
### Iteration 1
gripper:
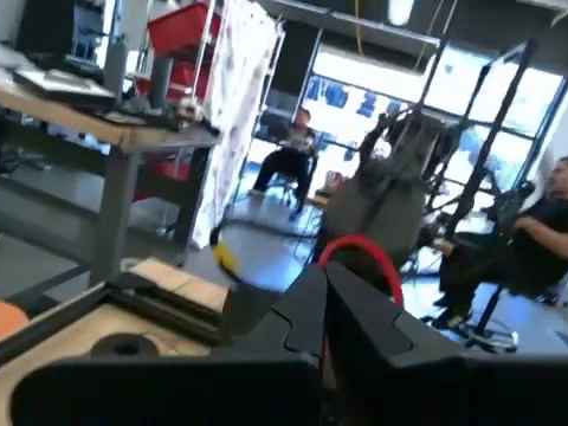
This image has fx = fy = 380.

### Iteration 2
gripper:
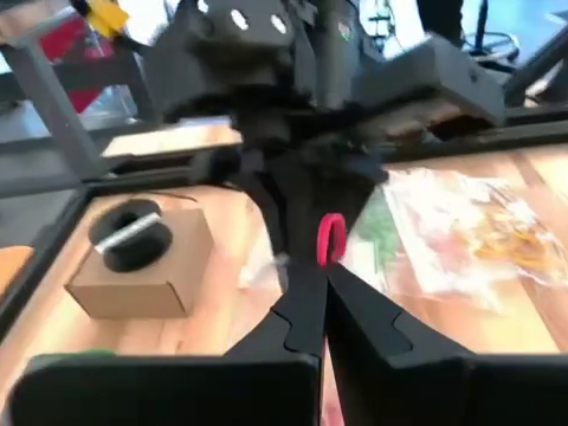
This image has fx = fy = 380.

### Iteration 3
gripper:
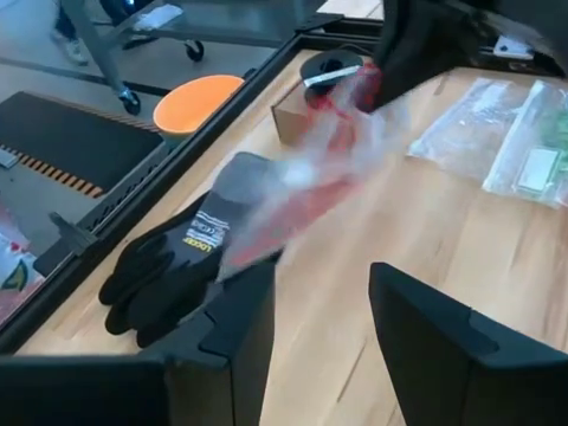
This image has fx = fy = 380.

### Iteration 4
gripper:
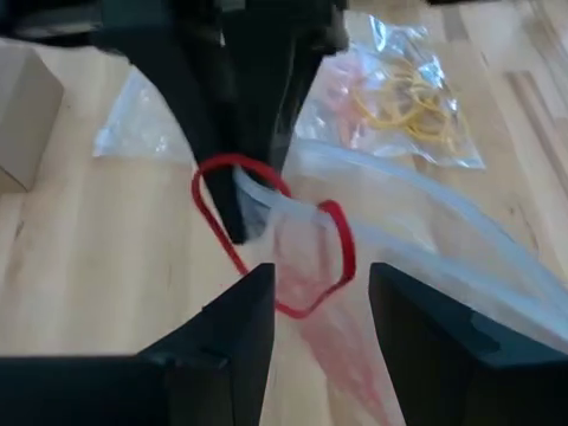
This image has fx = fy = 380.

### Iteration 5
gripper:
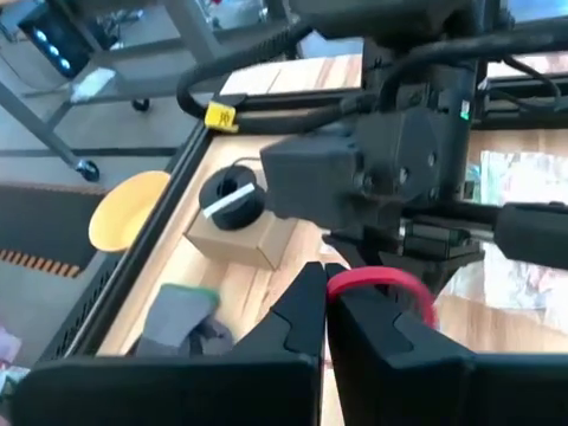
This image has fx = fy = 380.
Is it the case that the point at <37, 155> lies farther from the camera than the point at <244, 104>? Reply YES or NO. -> YES
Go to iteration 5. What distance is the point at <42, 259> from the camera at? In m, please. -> It's about 1.92 meters away.
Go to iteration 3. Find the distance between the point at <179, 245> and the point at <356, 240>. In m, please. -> The distance is about 0.17 meters.
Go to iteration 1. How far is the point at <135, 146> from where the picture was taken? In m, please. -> I'd say 1.12 meters.
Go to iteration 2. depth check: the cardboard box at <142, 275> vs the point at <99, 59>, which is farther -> It's the point at <99, 59>.
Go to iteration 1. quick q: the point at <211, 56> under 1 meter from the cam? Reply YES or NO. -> NO
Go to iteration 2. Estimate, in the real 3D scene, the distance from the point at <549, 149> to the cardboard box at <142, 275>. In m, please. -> Close to 0.50 meters.
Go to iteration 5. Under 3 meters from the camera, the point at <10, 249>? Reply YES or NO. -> YES
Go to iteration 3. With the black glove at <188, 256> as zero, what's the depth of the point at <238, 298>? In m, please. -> Just about -0.29 meters.
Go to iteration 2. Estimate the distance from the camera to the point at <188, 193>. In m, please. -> Its depth is about 0.53 meters.
